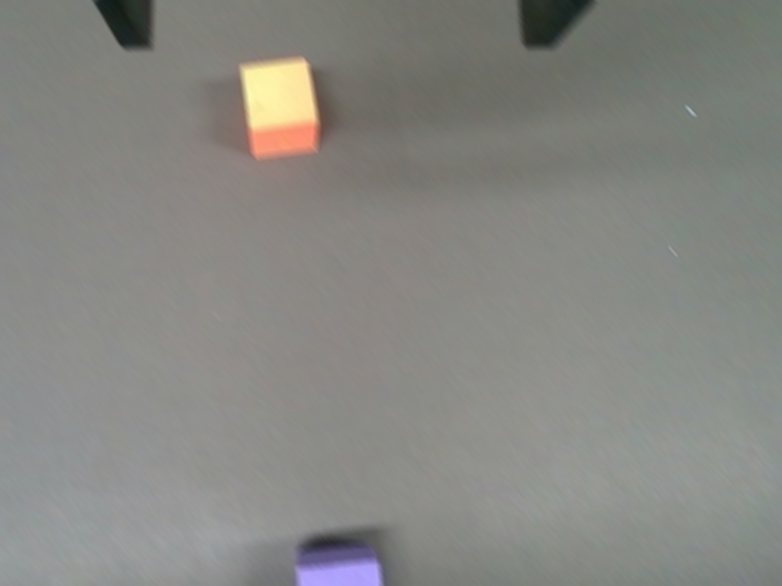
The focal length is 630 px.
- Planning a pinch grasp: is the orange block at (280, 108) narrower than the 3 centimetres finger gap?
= no
